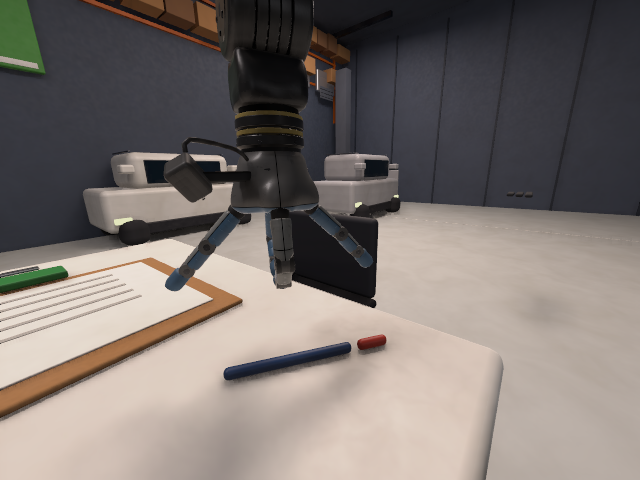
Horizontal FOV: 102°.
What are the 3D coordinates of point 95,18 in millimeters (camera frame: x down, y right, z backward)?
(-3105, -3148, -3620)

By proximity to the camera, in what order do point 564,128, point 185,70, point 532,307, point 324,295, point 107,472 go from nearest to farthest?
point 107,472, point 324,295, point 532,307, point 185,70, point 564,128

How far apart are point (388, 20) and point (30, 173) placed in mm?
7840

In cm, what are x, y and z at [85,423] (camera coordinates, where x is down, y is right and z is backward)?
(14.5, -18.5, -20.4)

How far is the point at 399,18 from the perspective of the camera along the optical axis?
6406mm

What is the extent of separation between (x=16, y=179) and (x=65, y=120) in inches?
38.55

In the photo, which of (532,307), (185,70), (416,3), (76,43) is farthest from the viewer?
(416,3)

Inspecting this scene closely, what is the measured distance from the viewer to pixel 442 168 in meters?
6.840

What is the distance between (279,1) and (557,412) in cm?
152.2

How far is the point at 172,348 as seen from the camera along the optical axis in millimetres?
290

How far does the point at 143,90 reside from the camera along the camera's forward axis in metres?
4.169

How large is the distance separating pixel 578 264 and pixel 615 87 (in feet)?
15.599

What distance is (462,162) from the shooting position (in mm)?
6524

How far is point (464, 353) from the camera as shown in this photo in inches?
10.77

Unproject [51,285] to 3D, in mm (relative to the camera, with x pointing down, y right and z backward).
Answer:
(77, -452, -435)

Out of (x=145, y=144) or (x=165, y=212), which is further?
(x=145, y=144)

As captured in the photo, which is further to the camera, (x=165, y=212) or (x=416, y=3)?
(x=416, y=3)

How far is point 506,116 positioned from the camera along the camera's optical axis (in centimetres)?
580.1

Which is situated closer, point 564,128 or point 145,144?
point 145,144

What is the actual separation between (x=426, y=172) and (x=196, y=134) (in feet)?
18.778

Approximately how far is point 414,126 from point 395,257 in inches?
221.96

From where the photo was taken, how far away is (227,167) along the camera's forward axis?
449.6 cm

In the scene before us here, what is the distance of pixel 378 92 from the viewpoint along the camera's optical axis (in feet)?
24.510
